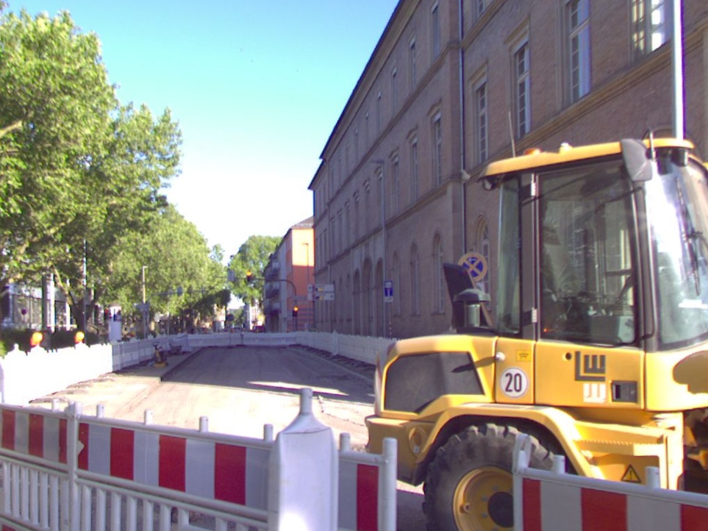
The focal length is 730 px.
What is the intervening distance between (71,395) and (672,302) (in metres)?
15.7

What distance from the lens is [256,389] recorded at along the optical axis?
2038cm

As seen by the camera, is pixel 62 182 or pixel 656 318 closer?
pixel 656 318

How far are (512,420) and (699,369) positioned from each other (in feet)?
3.78

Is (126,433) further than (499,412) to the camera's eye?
Yes

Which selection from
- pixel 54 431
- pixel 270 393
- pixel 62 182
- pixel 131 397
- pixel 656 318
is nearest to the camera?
pixel 656 318

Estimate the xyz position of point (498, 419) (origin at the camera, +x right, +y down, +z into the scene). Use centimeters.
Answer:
(95, 101, 503)

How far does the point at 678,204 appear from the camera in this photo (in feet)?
15.1

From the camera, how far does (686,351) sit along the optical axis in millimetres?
4372

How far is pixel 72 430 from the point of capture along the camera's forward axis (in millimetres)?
11245

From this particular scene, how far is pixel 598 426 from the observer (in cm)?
446

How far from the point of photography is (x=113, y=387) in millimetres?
20829

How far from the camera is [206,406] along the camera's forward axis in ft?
52.8

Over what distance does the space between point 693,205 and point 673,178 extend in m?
0.23

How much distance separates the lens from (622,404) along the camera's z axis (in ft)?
14.6

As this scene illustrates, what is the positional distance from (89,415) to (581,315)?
10.7 meters

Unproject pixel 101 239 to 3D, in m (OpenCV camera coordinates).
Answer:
(-13.33, -1.39, 37.39)

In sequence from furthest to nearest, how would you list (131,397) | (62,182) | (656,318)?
(62,182) → (131,397) → (656,318)

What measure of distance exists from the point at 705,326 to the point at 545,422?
41.8 inches

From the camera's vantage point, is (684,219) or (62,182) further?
(62,182)

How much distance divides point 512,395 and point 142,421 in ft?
32.9

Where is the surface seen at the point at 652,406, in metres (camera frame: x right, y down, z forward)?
(1.68, 0.79, 4.40)

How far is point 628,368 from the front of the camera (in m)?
4.44
